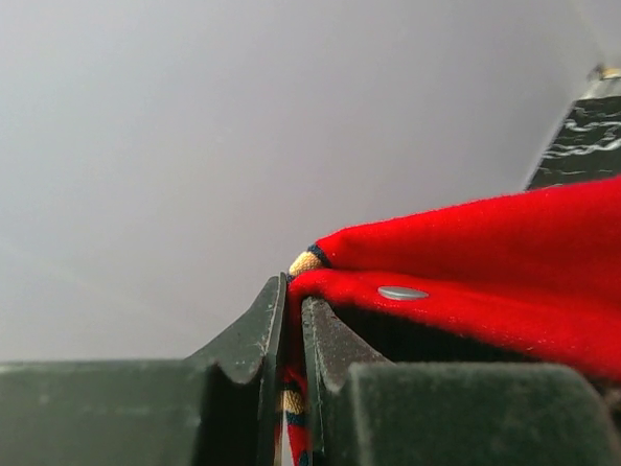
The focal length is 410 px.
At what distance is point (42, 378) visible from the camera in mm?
33

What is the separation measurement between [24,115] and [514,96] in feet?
2.504

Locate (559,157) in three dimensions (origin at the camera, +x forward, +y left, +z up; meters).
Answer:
(0.761, -0.459, 0.140)

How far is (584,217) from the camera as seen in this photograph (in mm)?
135

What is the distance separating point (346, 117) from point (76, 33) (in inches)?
14.48

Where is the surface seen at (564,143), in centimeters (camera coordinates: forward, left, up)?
(76.7, -47.1, 16.6)

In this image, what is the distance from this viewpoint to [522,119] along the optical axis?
0.762m

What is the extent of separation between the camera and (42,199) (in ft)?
1.594

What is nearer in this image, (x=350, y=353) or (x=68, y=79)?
(x=350, y=353)

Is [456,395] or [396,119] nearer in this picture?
[456,395]

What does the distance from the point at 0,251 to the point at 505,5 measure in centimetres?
83.2

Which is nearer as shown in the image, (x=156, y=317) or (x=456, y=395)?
(x=456, y=395)

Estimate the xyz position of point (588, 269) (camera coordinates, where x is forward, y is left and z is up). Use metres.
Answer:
(0.138, -0.093, -0.012)

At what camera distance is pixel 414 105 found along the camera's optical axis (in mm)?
666

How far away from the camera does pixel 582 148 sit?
0.733 meters

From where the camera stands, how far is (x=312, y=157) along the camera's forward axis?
0.615m

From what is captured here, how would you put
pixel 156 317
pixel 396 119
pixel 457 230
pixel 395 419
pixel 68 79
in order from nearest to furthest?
pixel 395 419
pixel 457 230
pixel 68 79
pixel 156 317
pixel 396 119

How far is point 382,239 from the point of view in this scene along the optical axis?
13.7 cm

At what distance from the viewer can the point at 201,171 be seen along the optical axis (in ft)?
1.825

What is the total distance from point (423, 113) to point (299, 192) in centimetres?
25.0

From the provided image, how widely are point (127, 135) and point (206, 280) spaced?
0.732 feet

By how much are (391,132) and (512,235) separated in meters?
0.551

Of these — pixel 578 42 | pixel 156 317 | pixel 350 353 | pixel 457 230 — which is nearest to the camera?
pixel 350 353
